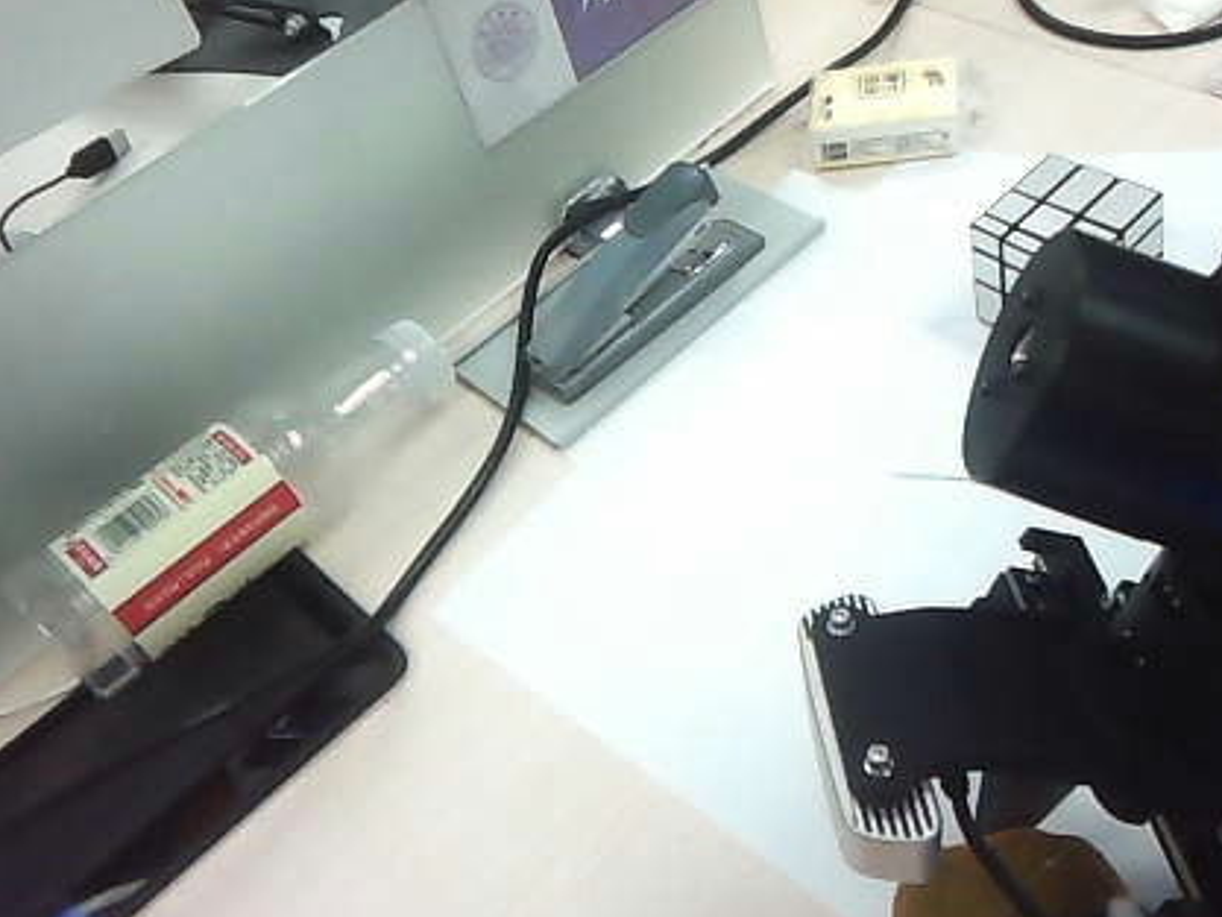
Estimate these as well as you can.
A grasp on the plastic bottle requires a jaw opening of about 6 centimetres.
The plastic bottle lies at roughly 53 centimetres from the camera.
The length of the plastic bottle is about 20 centimetres.
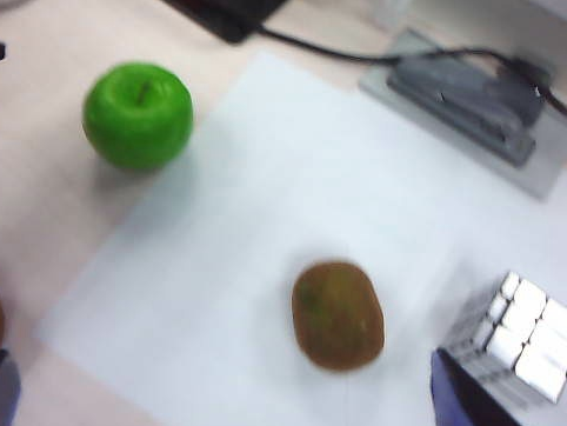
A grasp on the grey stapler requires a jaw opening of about 5 centimetres.
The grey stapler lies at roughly 43 centimetres from the camera.
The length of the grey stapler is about 10 centimetres.
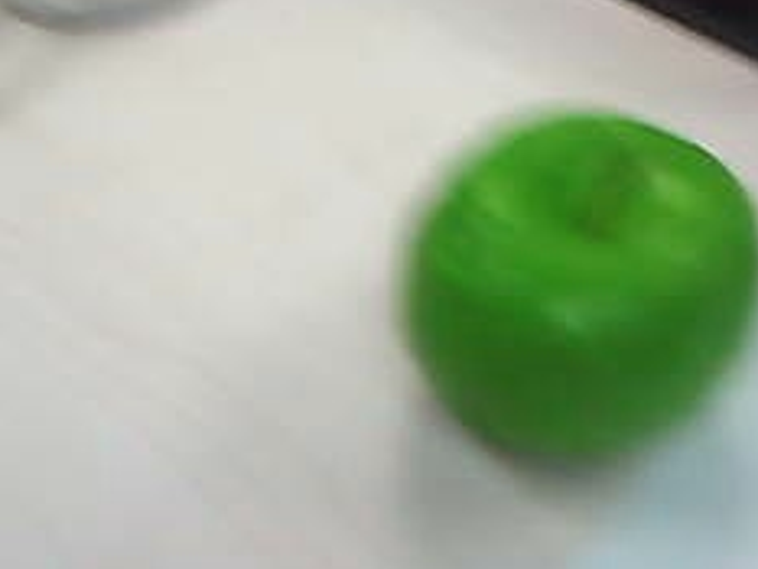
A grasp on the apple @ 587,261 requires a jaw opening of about 7 centimetres.
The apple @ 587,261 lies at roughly 31 centimetres from the camera.
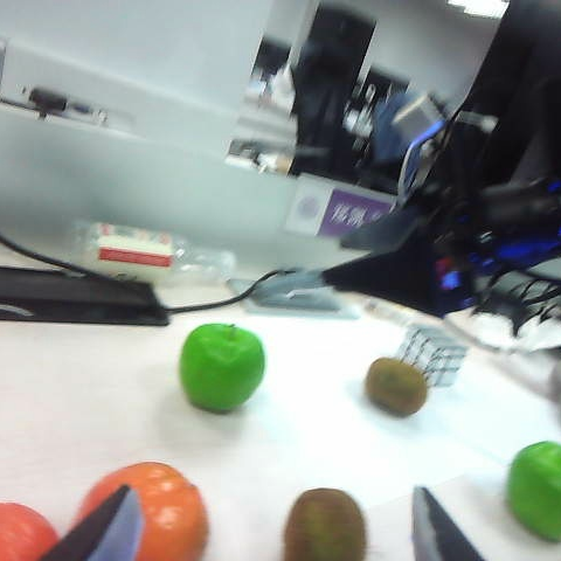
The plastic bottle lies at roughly 61 centimetres from the camera.
